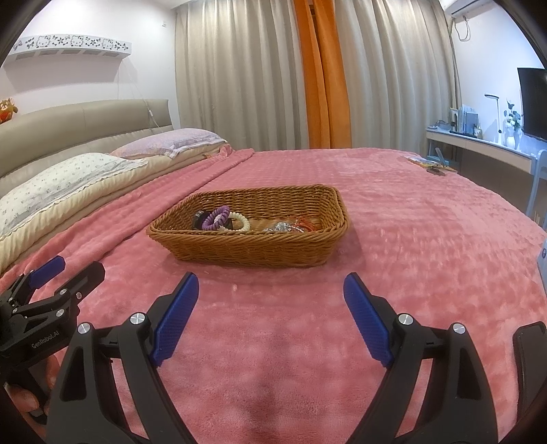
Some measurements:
1. Depth estimate for the spot at (141, 201), please.
56.6 cm.
2. How far off is the spot at (247, 250) from whoever took this picture?
26.1 cm.
3. Based on this photo, what's the distance between the spot at (328, 191) and the spot at (141, 201)?
54.9 cm.
4. Can you tell how far the spot at (376, 372) is from the camera?
12.2 cm.
5. How far is the spot at (320, 400) away from the spot at (331, 144)?
206.4 cm.
